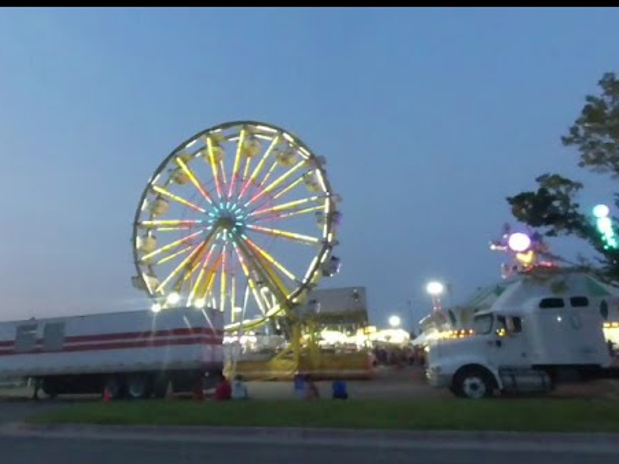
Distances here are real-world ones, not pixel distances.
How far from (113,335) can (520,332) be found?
1499cm

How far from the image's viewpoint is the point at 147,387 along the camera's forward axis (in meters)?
21.8

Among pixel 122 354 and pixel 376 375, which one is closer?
pixel 122 354

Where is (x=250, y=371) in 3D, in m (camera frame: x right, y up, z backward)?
(-3.39, -7.98, -32.39)

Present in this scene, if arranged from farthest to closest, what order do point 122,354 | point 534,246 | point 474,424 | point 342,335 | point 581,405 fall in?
point 342,335 → point 534,246 → point 122,354 → point 581,405 → point 474,424

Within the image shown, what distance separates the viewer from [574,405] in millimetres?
12593

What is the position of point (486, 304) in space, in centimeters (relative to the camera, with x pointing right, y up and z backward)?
(743, -305, -2450)

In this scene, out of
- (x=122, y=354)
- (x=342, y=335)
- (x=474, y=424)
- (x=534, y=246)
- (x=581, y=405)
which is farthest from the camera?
(x=342, y=335)

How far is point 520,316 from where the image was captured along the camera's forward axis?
55.8 ft

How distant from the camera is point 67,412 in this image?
13.8 meters

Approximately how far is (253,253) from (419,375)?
11128mm

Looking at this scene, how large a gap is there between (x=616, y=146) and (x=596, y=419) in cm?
900

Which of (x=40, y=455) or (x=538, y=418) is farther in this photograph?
(x=538, y=418)

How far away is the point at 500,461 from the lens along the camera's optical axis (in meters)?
8.15

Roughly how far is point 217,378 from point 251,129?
15.5m

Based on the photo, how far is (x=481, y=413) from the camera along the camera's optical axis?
1134cm

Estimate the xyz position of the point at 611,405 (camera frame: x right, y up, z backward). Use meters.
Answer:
(6.63, -3.83, -12.86)

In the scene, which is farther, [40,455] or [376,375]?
[376,375]

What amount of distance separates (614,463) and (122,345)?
18.3m

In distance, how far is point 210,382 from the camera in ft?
75.2

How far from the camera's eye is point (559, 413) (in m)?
11.5

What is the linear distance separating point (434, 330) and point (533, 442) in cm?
2754

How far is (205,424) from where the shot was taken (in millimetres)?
11319
